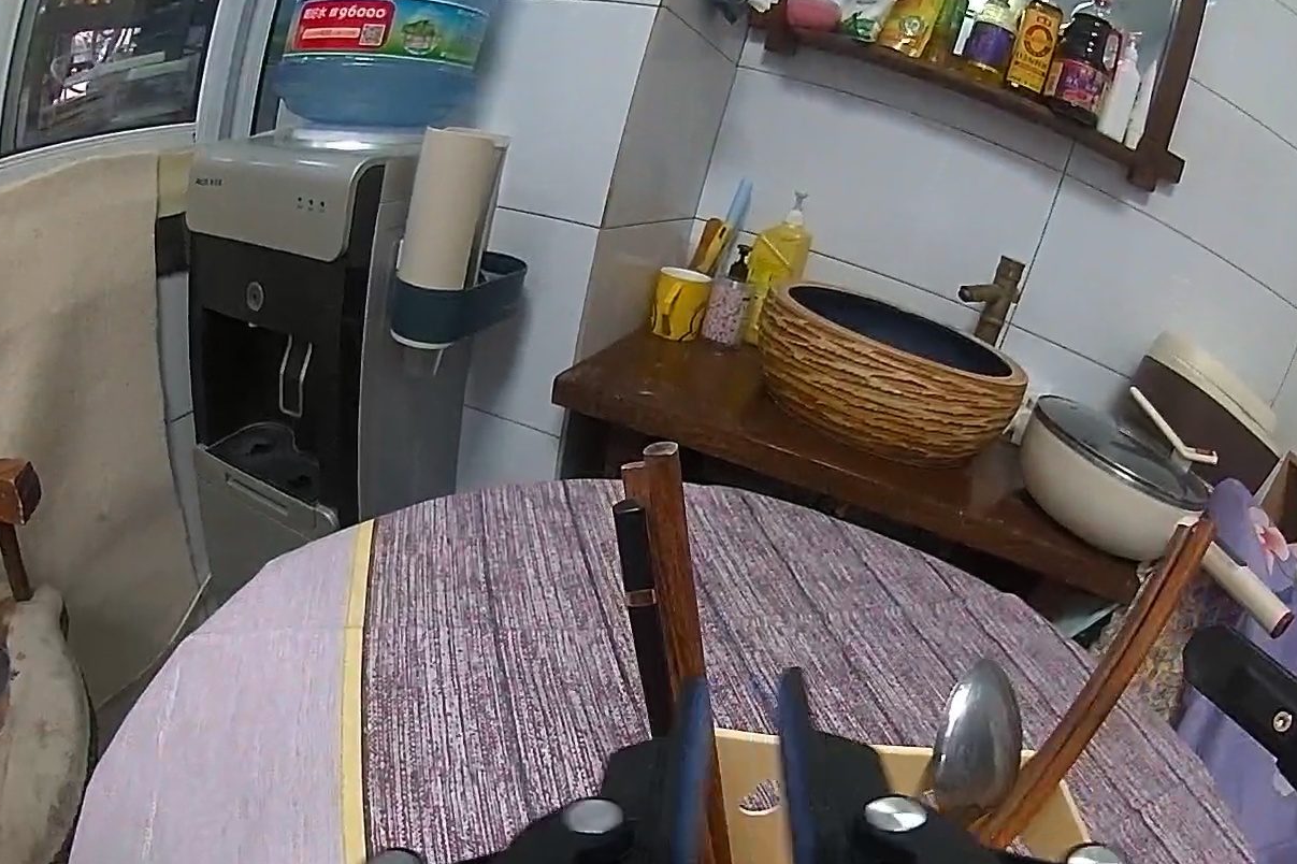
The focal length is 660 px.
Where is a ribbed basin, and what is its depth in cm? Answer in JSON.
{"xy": [890, 368], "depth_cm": 72.4}
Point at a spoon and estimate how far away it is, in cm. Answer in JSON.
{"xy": [975, 734], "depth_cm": 19.6}
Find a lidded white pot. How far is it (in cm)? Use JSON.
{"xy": [1106, 466], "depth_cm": 69.5}
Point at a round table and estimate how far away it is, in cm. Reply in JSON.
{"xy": [523, 638], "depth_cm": 39.5}
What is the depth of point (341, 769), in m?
0.271
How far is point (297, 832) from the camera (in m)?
0.234
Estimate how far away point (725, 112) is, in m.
0.989
